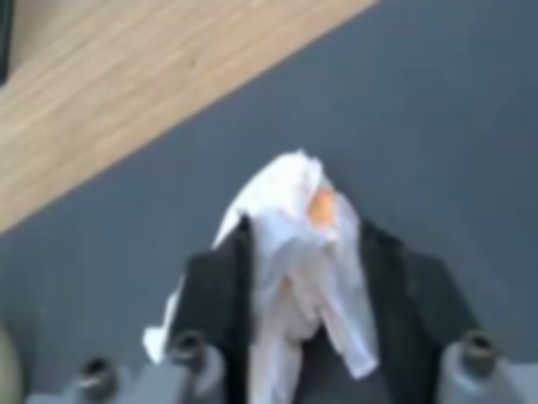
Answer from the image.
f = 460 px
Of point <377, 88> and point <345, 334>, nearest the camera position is point <345, 334>.
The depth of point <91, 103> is 26 centimeters.
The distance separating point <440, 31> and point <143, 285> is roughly 14 centimeters.
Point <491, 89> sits 17 centimeters from the camera.
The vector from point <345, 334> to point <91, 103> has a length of 19 centimeters.
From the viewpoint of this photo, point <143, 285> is 18 centimeters away.
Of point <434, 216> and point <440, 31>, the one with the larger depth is point <440, 31>.
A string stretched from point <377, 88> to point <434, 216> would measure 5 centimeters.
